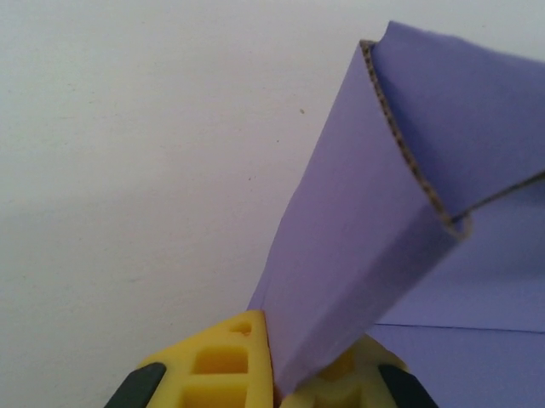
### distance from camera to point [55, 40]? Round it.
13 centimeters

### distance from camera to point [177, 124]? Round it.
14 centimeters

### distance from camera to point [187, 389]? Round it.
6 centimeters

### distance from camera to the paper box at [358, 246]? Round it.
5 centimeters

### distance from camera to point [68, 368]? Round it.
10 centimeters

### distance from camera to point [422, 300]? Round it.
13 centimeters

